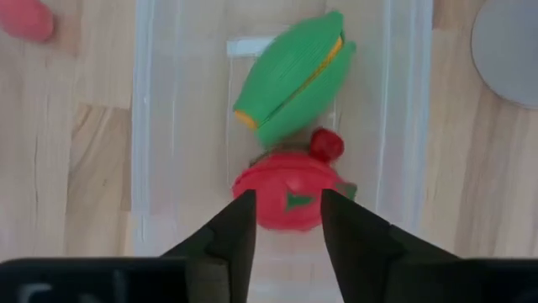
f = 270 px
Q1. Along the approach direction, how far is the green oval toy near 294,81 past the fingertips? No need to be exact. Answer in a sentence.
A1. Along the gripper's pointing direction, the green oval toy near 294,81 lies ahead of the fingertips by 2 in.

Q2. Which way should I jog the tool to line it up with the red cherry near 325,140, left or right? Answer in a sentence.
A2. To center on the red cherry near 325,140, the arm must translate right.

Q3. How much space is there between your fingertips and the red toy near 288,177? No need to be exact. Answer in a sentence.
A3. From the fingertips, the distance to the red toy near 288,177 comes to 2 in.

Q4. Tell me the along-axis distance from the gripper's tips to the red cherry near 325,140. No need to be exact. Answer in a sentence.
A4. The approach depth from the fingertips to the red cherry near 325,140 is about 3 in.

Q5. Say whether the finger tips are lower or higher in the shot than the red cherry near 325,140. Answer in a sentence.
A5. In the shot, the finger tips appear lower than the red cherry near 325,140.

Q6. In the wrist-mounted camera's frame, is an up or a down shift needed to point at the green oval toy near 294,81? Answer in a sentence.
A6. In the camera picture, the vertical way to aim at the green oval toy near 294,81 is up.

